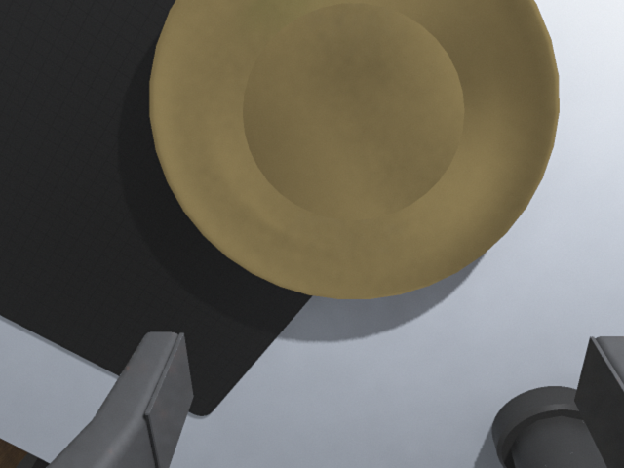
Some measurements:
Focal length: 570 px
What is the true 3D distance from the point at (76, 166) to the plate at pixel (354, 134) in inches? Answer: 7.2 inches
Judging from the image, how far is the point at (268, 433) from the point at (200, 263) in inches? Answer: 6.8 inches
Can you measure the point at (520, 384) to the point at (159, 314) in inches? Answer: 11.3 inches
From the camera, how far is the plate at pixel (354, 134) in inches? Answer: 13.8 inches
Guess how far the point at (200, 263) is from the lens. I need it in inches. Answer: 16.0 inches
